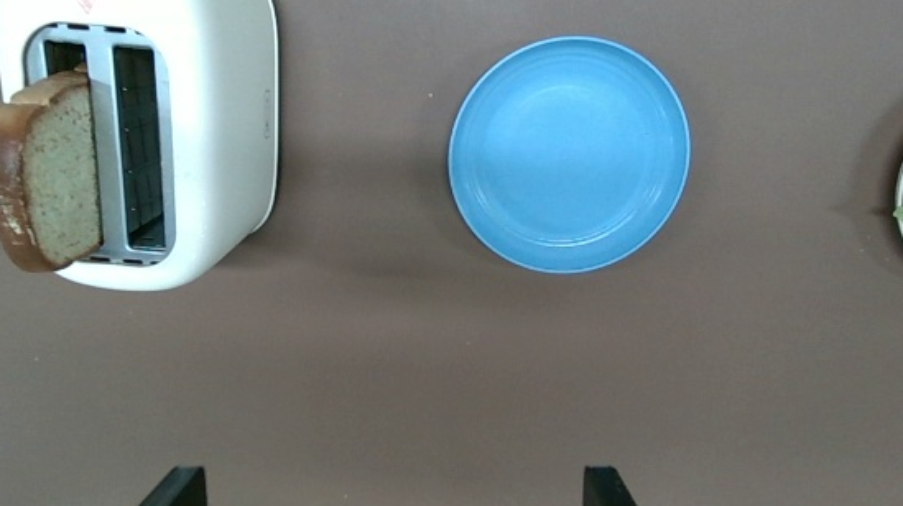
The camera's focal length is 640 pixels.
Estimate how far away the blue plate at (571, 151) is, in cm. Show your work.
Real size ≈ 19.9 cm
Edge pixels: (448, 155), (689, 155)
Size in the image = 689 − 448 = 241 px
Distance = focal length × real size / size in the image = 640 × 19.9 / 241 = 52.8 cm
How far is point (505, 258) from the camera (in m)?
0.58
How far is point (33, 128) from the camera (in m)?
0.34
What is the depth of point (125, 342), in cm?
62.0
